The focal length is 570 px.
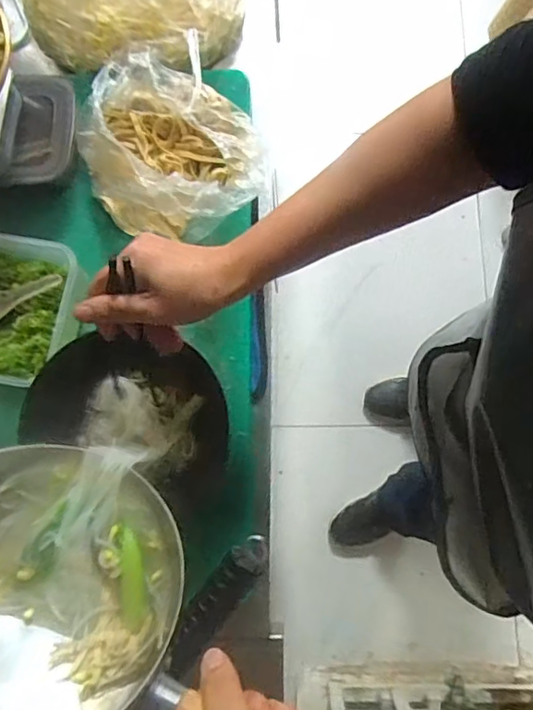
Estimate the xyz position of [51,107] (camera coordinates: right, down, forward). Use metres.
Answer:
(-0.249, -0.290, 0.640)

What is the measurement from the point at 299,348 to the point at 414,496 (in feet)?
1.425

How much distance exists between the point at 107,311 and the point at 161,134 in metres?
0.298

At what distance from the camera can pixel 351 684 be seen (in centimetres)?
133.8

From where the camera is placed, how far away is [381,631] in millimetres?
1374

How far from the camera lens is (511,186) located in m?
0.399

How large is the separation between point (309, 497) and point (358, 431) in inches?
7.76

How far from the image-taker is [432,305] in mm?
1469

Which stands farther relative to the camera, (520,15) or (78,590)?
(520,15)

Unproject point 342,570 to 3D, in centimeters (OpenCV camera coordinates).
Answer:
(18.1, 49.1, 137.6)

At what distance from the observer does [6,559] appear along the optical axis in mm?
481

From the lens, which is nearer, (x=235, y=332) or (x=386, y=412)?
(x=235, y=332)

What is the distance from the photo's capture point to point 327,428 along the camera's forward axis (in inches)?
56.01

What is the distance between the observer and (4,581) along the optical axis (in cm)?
47.9

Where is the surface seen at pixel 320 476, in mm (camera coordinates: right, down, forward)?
(134, 286, 1406)

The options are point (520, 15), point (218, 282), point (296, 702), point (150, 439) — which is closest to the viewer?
point (218, 282)

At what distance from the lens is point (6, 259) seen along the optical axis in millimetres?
630

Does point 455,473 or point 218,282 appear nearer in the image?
point 218,282

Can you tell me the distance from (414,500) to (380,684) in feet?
1.409

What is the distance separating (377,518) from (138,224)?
36.14 inches

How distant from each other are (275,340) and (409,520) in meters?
0.508

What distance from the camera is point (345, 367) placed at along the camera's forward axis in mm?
1458

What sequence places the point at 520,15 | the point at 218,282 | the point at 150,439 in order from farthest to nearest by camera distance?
1. the point at 520,15
2. the point at 150,439
3. the point at 218,282
